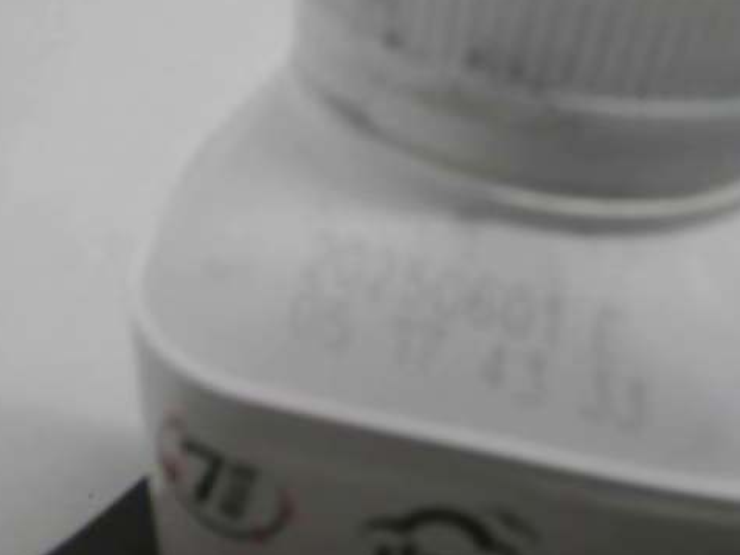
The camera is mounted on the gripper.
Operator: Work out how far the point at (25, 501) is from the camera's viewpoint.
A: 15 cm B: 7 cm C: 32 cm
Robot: A
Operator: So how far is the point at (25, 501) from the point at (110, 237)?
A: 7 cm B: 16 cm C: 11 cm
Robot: A
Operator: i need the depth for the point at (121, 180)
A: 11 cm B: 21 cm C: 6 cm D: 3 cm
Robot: B
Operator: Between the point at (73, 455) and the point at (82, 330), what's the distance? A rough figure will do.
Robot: 3 cm
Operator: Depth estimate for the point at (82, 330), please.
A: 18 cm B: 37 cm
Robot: A
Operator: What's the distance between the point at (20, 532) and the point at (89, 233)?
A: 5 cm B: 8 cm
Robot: B
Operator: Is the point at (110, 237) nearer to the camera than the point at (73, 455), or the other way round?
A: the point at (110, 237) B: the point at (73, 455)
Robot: B
